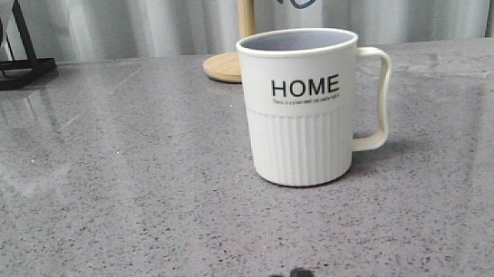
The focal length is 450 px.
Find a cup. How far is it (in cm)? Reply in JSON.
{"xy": [305, 106], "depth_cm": 29.0}
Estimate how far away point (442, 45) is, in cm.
69.1
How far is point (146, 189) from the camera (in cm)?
33.2
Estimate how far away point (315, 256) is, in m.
0.25
